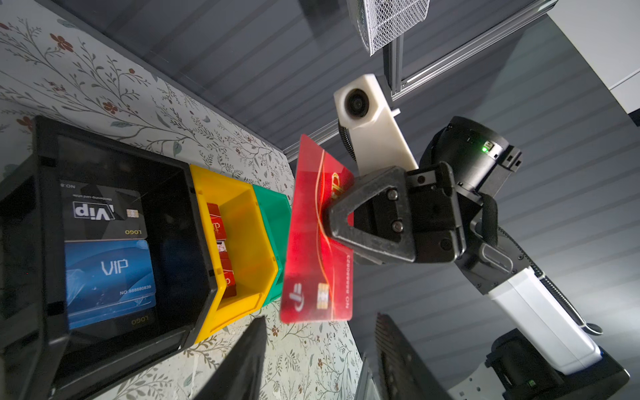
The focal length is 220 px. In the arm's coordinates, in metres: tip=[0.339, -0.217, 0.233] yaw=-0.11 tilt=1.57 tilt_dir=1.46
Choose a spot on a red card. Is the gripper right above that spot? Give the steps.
Red card: pixel (318, 275)
Where the gripper would land: (319, 326)
Error right in the image ≈ -0.012 m
Error up in the image ≈ 0.014 m
Image right, in the arm's axes = (cos(yaw), sin(yaw)) = (cos(-0.11), sin(-0.11)) = (0.994, -0.110)
Image up, in the arm's axes = (-sin(yaw), cos(yaw)) = (0.110, 0.994)
Move = error right × image right + error up × image up = -0.012 × (0.994, -0.110) + 0.014 × (0.110, 0.994) = (-0.010, 0.015) m
Goal = tip + move = (0.339, -0.217) + (-0.010, 0.015) = (0.329, -0.202) m
Length of the move = √((-0.010)² + 0.015²) = 0.018 m
Lined up (within 0.02 m)? 0.018 < 0.02, so yes
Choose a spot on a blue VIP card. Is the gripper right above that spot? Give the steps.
Blue VIP card: pixel (110, 271)
Where the gripper would land: (319, 326)
Error right in the image ≈ -0.047 m
Error up in the image ≈ 0.090 m
Image right, in the arm's axes = (cos(yaw), sin(yaw)) = (cos(-0.11), sin(-0.11)) = (0.994, -0.110)
Image up, in the arm's axes = (-sin(yaw), cos(yaw)) = (0.110, 0.994)
Move = error right × image right + error up × image up = -0.047 × (0.994, -0.110) + 0.090 × (0.110, 0.994) = (-0.037, 0.095) m
Goal = tip + move = (0.339, -0.217) + (-0.037, 0.095) = (0.302, -0.122) m
Length of the move = √((-0.037)² + 0.095²) = 0.102 m
Lined up (within 0.02 m)? 0.102 ≥ 0.02, so no
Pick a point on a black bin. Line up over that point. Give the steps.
Black bin: pixel (58, 361)
Where the gripper would land: (319, 326)
Error right in the image ≈ -0.036 m
Error up in the image ≈ 0.010 m, ignoring height (the point only appears below the landing spot because of the viewpoint)
Image right, in the arm's axes = (cos(yaw), sin(yaw)) = (cos(-0.11), sin(-0.11)) = (0.994, -0.110)
Image up, in the arm's axes = (-sin(yaw), cos(yaw)) = (0.110, 0.994)
Move = error right × image right + error up × image up = -0.036 × (0.994, -0.110) + 0.010 × (0.110, 0.994) = (-0.035, 0.014) m
Goal = tip + move = (0.339, -0.217) + (-0.035, 0.014) = (0.304, -0.203) m
Length of the move = √((-0.035)² + 0.014²) = 0.038 m
Lined up before the move (within 0.02 m)? 0.038 ≥ 0.02, so no
